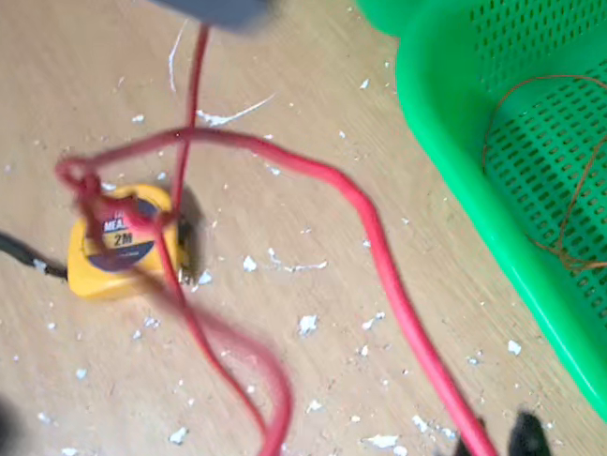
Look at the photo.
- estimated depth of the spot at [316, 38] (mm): 457
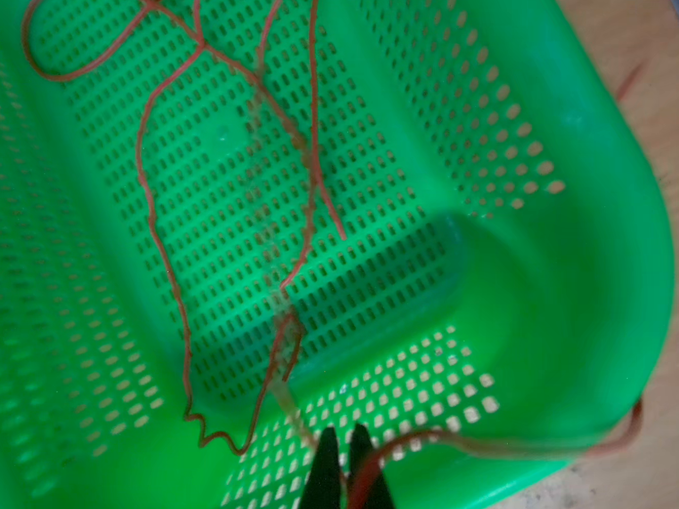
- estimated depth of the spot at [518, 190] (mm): 133
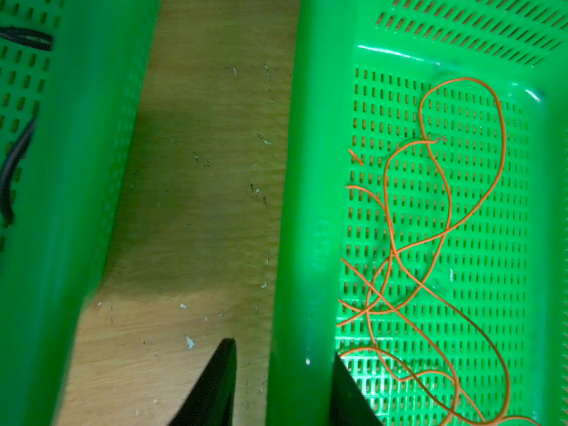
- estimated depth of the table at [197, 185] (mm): 146
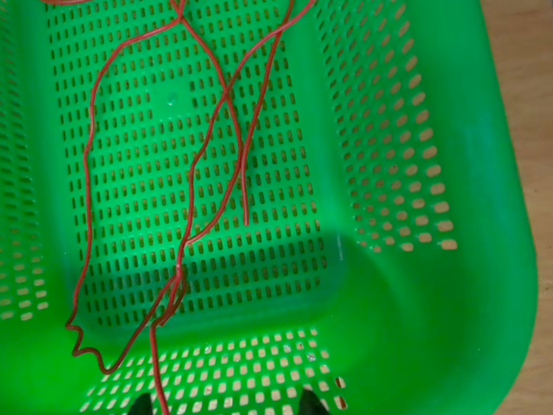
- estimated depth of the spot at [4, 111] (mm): 178
